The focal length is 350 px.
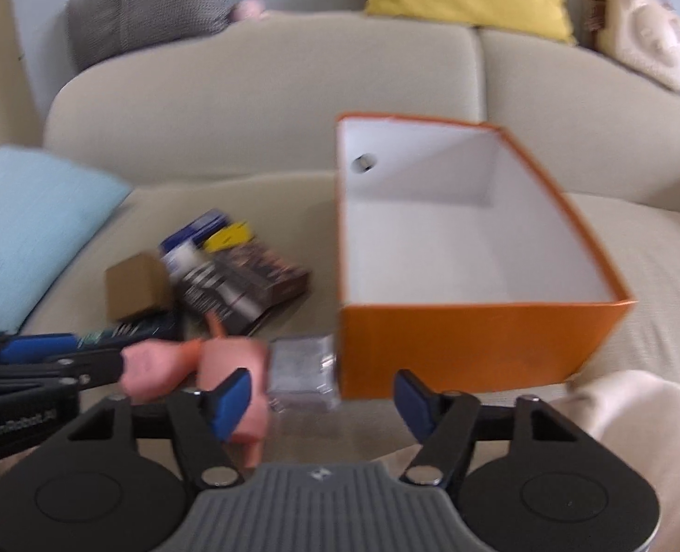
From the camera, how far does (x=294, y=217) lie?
43.8 cm

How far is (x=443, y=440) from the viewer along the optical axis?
0.069m

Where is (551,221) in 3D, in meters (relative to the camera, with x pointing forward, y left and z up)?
(0.272, -0.194, 0.053)

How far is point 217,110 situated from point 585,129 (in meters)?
0.660

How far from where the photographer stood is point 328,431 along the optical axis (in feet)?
0.763

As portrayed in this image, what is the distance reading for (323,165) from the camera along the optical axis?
547 mm

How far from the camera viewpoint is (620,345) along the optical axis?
255mm

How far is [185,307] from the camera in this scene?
315mm

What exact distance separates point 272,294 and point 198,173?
393 millimetres

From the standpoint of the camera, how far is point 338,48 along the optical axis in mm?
476

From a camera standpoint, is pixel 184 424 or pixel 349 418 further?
pixel 349 418

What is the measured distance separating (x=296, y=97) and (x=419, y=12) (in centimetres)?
26.3

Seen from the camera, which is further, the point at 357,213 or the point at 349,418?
the point at 357,213

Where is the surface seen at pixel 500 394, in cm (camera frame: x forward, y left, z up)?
(24.6, -13.1, -9.4)

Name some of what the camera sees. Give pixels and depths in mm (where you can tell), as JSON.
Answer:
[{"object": "beige cloth", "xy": [630, 425]}, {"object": "silvery cube box", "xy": [303, 370], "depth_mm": 222}]

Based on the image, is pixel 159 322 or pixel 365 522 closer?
pixel 365 522

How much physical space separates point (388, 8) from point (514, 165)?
1.204 ft

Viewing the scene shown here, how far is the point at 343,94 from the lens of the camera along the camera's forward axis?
502 millimetres
